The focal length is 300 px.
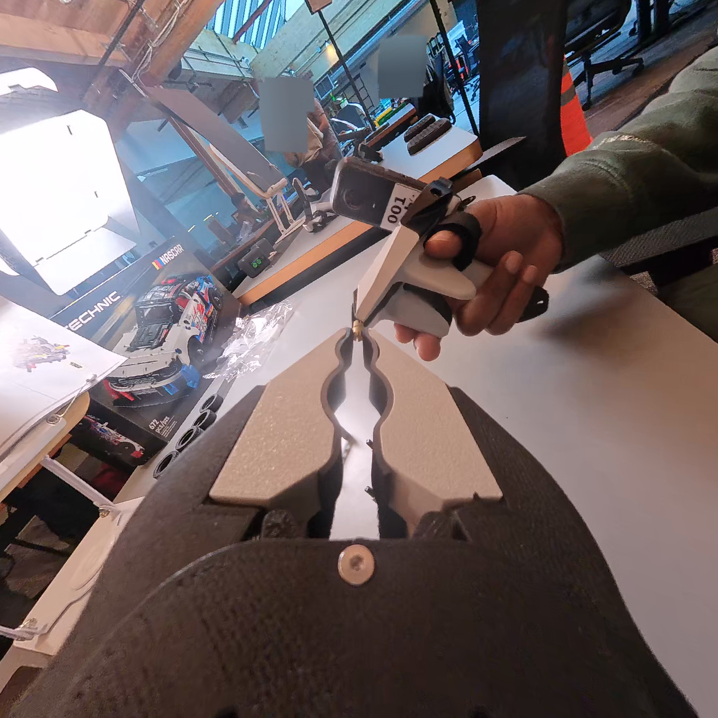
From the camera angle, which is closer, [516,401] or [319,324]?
[516,401]

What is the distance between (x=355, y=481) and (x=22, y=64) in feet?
17.635

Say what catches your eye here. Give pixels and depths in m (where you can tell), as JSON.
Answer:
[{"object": "small tan pin", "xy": [356, 333]}, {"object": "stand", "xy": [78, 410], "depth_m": 0.405}, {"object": "clear bag", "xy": [252, 338]}, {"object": "grey table", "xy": [583, 447], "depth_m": 0.179}]

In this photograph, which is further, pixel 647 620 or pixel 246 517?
pixel 647 620

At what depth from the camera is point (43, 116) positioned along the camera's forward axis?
15.99 inches

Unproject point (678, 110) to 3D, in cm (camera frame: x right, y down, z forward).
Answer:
(21.0, -16.4, 19.8)

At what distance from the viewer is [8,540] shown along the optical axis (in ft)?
3.758

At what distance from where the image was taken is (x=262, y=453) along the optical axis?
74 millimetres

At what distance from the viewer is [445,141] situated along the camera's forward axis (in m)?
0.712

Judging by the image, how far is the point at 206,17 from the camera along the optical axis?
12.781 feet

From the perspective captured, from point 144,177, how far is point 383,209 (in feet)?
18.252

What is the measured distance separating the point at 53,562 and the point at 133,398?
247.7cm

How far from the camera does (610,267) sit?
0.253 metres

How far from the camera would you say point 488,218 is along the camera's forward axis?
0.199m

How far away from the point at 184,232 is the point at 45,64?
14.414ft

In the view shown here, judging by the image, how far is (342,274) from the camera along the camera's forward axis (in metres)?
0.659

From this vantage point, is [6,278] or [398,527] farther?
[6,278]

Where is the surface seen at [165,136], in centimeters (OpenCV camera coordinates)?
(-298.6, -343.6, 464.8)
